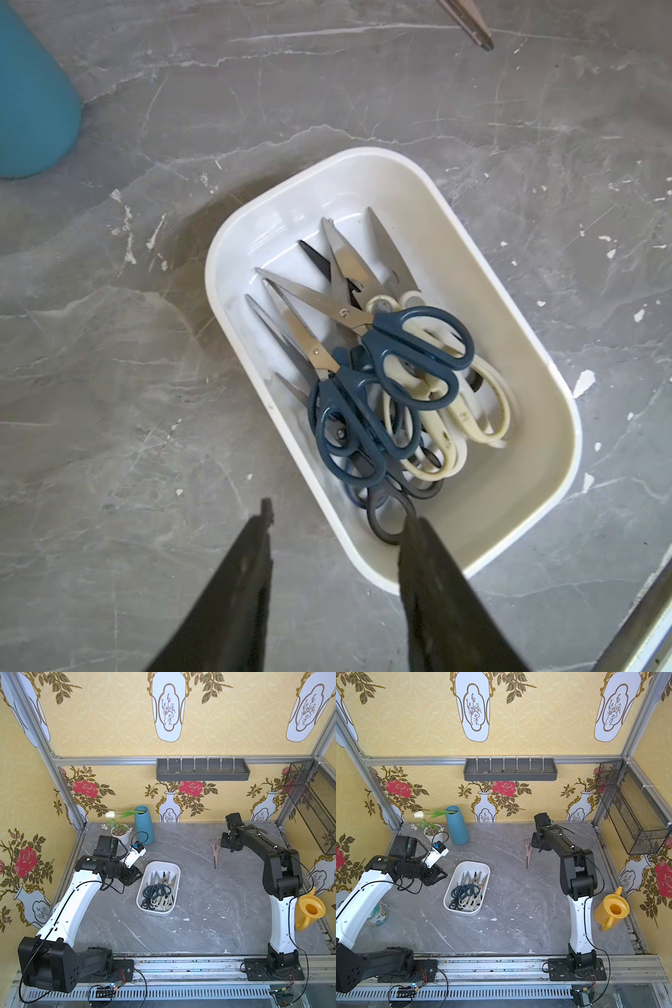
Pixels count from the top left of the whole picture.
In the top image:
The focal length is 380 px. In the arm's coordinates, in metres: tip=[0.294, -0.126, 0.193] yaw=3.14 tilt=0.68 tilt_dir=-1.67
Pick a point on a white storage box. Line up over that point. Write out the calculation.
White storage box: at (548, 378)
Where the gripper would land: (314, 460)
Error right in the picture ≈ 0.146 m
Error up in the picture ≈ 0.047 m
Picture right, in the arm's axes = (cos(yaw), sin(yaw)) = (cos(3.14), sin(3.14)) = (-1.000, 0.002)
Picture up, in the arm's axes = (-sin(yaw), cos(yaw)) = (-0.002, -1.000)
Move = error right × picture right + error up × picture up = 0.146 × (-1.000, 0.002) + 0.047 × (-0.002, -1.000) = (-0.146, -0.047) m
New position = tip + move = (0.294, -0.126) + (-0.146, -0.047) = (0.148, -0.173) m
Distance to move = √((-0.146)² + (-0.047)²) = 0.153 m
Lined up to begin with (within 0.02 m)? 0.153 ≥ 0.02, so no
